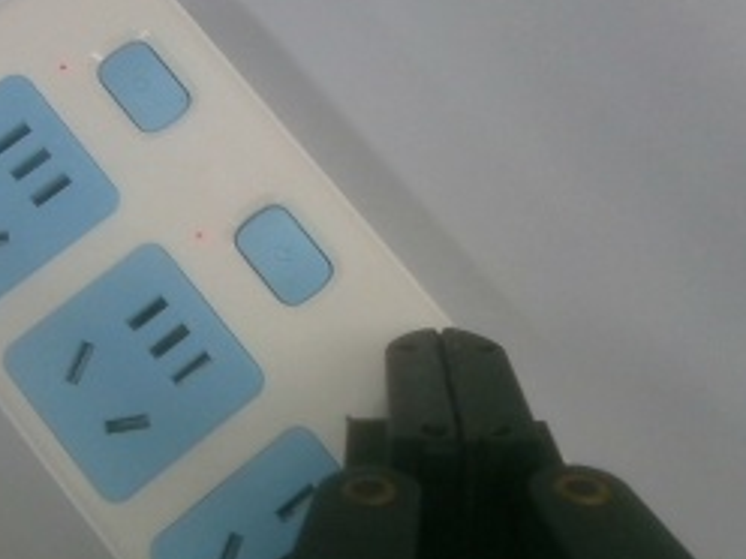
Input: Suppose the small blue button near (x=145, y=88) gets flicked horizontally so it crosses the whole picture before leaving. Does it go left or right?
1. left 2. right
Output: 2
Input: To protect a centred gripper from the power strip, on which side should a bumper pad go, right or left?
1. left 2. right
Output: 1
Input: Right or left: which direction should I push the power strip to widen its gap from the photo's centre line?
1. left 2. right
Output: 1
